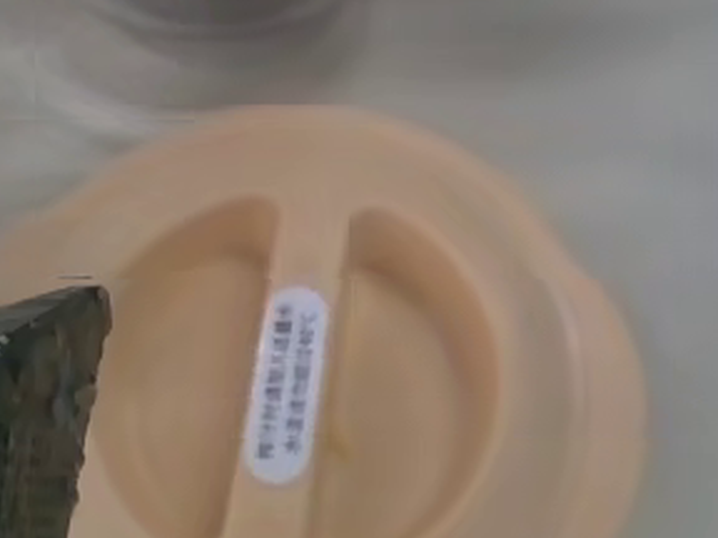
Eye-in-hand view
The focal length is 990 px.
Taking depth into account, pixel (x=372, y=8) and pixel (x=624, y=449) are 131 millimetres apart.
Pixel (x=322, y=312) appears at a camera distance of 191 millimetres.
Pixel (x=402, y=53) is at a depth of 249 millimetres.
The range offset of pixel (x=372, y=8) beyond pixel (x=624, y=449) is 67 millimetres.
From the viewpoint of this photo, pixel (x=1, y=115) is 239 millimetres away.
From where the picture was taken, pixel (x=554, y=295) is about 201 millimetres away.
